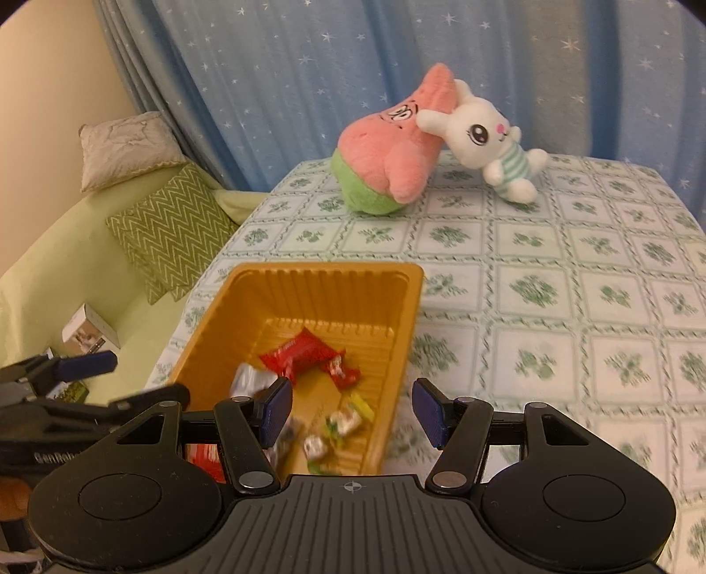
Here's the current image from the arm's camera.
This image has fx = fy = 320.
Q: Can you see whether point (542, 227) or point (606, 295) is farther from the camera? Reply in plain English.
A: Probably point (542, 227).
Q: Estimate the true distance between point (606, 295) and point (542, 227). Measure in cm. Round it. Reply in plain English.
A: roughly 13 centimetres
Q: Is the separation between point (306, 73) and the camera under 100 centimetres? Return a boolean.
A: True
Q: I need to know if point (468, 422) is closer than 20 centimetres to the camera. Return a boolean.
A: True
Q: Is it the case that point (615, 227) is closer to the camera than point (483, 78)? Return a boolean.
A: True
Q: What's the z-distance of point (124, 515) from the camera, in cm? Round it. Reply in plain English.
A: Around 4 centimetres.
